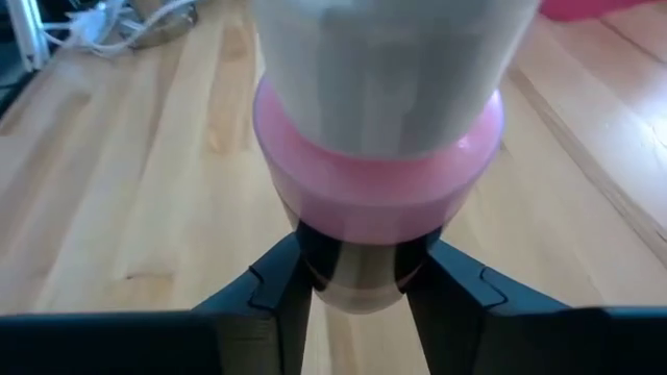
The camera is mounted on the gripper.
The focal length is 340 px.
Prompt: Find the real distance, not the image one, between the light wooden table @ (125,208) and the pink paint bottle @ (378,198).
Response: 0.247 m

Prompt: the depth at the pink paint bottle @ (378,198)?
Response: 0.051 m

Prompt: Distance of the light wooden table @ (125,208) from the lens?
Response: 0.243 m

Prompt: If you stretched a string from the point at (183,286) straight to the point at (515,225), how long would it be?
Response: 0.191 m

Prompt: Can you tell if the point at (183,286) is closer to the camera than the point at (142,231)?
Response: yes

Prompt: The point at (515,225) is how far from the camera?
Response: 0.187 m

